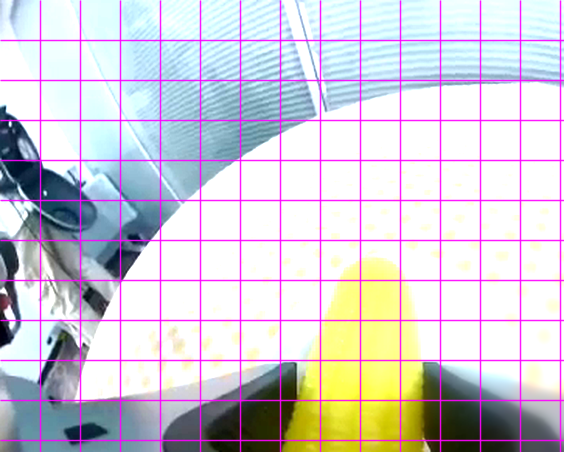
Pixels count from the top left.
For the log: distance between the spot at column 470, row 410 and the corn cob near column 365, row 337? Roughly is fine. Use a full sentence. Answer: distance from the spot at column 470, row 410 to the corn cob near column 365, row 337 is roughly 5 cm
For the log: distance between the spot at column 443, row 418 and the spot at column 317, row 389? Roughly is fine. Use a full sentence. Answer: Taking depth into account, the spot at column 443, row 418 and the spot at column 317, row 389 are 5 cm apart.
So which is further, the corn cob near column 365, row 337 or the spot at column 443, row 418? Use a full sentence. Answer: Between the corn cob near column 365, row 337 and the spot at column 443, row 418, the object deeper in the scene is the corn cob near column 365, row 337.
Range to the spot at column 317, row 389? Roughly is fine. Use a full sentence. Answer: From where the picture was taken, the spot at column 317, row 389 is about 7 cm away.
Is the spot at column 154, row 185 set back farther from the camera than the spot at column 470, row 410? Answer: Yep
